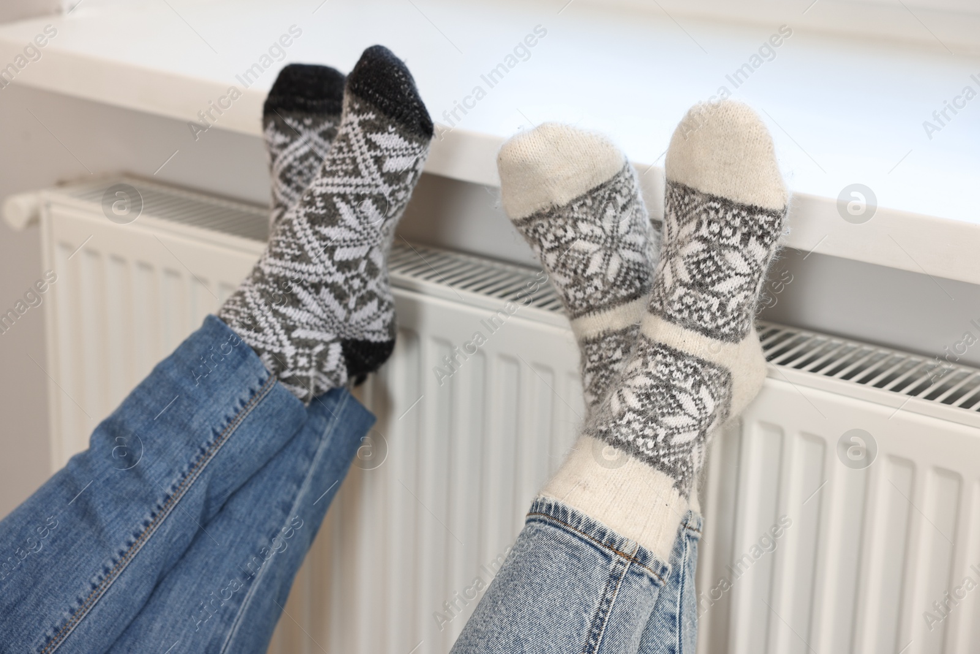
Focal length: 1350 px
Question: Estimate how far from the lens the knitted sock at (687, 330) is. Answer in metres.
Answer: 0.984 metres

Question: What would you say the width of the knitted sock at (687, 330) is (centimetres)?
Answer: 8.9 centimetres

